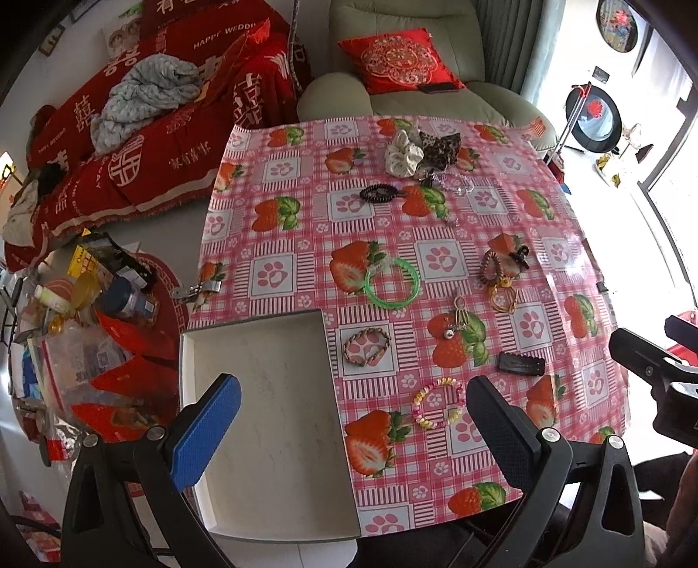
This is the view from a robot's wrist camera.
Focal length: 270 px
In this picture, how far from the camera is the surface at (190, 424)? 7.2 centimetres.
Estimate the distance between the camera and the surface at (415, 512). 25.5 centimetres.
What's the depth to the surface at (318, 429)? 29.9 centimetres.
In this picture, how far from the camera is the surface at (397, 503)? 26.4 centimetres.
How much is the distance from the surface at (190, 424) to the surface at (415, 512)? 32.2 centimetres.
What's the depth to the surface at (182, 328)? 57.0 centimetres.
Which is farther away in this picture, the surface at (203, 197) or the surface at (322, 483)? The surface at (203, 197).
